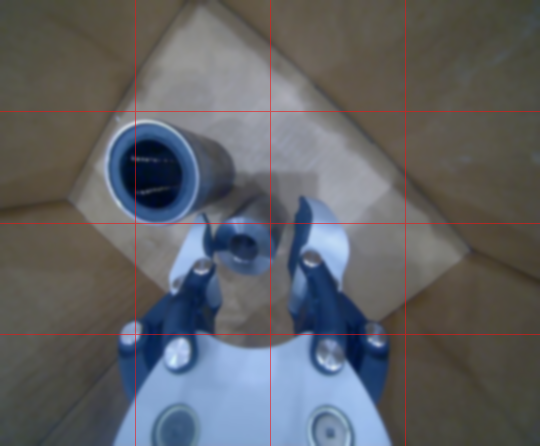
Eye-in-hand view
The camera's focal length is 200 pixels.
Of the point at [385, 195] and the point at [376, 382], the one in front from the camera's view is the point at [376, 382].
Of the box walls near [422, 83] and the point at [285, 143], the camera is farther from the point at [285, 143].
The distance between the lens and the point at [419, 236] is 14.6 centimeters.
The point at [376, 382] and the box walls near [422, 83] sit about 10.2 centimeters from each other.
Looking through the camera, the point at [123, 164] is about 9.8 centimeters away.
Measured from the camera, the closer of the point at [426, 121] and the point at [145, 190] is the point at [426, 121].
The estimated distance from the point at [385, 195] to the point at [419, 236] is 4.3 centimeters.
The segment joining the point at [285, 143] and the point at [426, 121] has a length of 8.7 centimeters.
